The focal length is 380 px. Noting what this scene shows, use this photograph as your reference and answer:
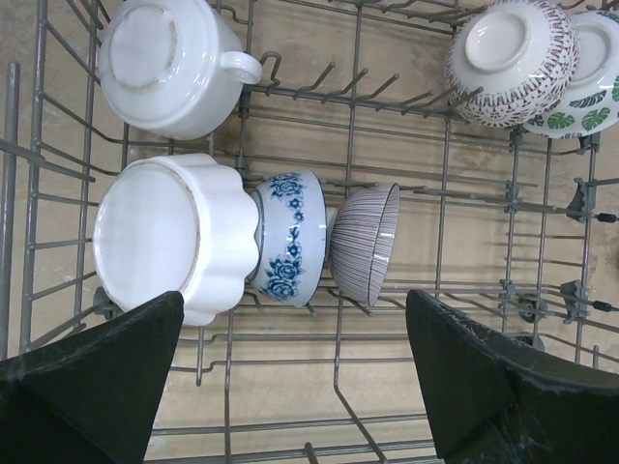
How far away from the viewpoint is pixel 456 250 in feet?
1.475

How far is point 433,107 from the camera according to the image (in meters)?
0.438

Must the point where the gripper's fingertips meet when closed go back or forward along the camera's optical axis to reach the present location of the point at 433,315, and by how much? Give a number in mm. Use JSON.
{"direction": "back", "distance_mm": 33}

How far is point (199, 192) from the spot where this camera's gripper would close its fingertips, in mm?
135

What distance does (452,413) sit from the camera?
3.95 inches

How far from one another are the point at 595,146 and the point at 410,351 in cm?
29.8

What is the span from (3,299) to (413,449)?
0.435 meters

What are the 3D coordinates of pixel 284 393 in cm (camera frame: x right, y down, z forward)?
(-3.2, 17.1, 40.4)

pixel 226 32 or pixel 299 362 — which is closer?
pixel 226 32

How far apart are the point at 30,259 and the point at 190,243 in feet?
0.288

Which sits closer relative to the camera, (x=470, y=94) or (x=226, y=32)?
(x=226, y=32)

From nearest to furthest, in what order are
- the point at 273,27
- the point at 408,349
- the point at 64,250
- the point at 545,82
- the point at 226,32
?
1. the point at 226,32
2. the point at 545,82
3. the point at 64,250
4. the point at 273,27
5. the point at 408,349

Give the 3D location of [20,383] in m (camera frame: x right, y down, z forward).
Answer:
(-0.053, 0.027, 0.067)

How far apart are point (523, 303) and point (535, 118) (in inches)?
8.80

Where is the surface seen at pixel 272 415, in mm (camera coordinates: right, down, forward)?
(-45, 193, 402)

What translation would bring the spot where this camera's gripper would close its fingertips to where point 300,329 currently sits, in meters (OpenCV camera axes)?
(-0.007, 0.077, 0.259)

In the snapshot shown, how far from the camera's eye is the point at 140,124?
278 mm

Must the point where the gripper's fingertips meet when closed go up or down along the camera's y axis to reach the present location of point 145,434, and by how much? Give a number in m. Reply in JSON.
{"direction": "down", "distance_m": 0.037}

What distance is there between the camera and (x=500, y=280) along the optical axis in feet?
1.516

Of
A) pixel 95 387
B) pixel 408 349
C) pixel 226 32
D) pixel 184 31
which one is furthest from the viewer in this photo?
pixel 408 349

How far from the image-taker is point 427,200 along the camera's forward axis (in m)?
0.436

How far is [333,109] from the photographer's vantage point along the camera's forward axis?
16.22 inches

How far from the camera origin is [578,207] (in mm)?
405

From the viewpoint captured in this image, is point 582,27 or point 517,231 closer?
point 582,27

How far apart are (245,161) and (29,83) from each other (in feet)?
0.693

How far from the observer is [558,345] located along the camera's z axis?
0.486 m

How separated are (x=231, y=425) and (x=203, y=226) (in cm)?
24.3
